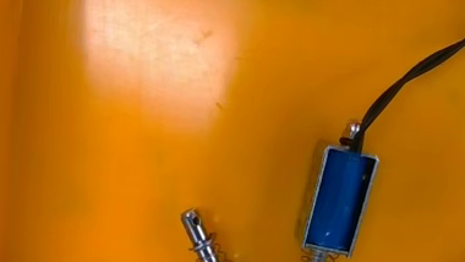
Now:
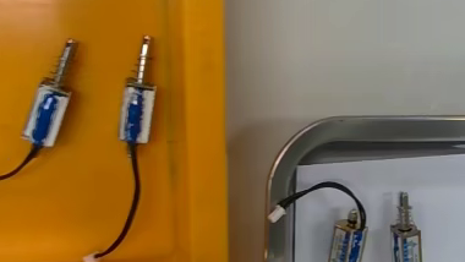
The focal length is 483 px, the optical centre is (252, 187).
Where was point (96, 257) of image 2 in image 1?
out of view
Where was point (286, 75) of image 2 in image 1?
out of view
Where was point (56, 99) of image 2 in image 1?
out of view
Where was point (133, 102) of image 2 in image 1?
out of view
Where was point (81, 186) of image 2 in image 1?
out of view
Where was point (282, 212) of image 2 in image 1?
out of view
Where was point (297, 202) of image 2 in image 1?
out of view
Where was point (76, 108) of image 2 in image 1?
out of view
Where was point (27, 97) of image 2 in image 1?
out of view
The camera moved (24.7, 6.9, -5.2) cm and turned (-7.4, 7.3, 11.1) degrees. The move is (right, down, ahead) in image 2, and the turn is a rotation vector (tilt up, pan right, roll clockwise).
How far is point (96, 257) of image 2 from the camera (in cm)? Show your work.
Match in image 1: out of view, so can't triangulate
Depth ≈ 26.4 cm
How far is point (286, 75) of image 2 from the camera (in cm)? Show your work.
Match in image 1: out of view, so can't triangulate
Depth ≈ 26.4 cm
